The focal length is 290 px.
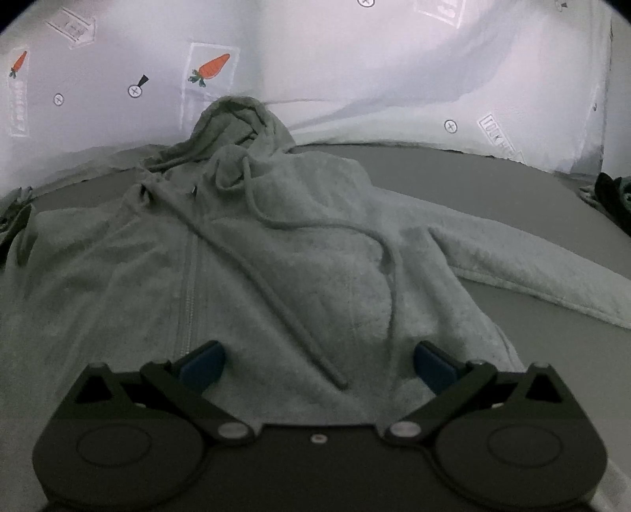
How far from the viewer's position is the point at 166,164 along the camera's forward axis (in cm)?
35.4

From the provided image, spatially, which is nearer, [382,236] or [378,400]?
[378,400]

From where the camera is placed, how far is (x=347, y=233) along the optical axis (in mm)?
234

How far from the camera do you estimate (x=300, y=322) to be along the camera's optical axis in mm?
169

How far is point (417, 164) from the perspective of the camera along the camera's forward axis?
1.355 ft

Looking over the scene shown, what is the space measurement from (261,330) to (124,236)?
187mm

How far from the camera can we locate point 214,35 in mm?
330

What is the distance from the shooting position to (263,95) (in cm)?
41.6

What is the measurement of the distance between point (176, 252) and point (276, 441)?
0.682 ft

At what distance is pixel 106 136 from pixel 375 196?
50.6 cm

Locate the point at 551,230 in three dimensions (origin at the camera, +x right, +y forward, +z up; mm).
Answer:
(287, 281, 54)

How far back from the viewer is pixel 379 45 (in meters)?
0.375

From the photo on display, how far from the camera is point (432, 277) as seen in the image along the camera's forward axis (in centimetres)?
19.3

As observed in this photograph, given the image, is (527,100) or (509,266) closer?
(509,266)

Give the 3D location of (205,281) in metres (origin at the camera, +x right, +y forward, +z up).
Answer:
(-0.082, 0.195, -0.005)

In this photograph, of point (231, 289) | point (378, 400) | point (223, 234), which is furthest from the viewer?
point (223, 234)

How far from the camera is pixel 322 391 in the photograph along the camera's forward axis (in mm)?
136

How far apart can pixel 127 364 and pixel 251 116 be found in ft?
1.351

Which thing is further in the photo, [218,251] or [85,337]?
[218,251]

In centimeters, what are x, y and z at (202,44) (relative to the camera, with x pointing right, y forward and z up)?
(-19.2, 33.6, 37.0)

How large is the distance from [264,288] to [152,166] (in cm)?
30.2

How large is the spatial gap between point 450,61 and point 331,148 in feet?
0.966

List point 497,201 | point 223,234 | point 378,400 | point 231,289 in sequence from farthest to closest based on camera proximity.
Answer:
1. point 497,201
2. point 223,234
3. point 231,289
4. point 378,400
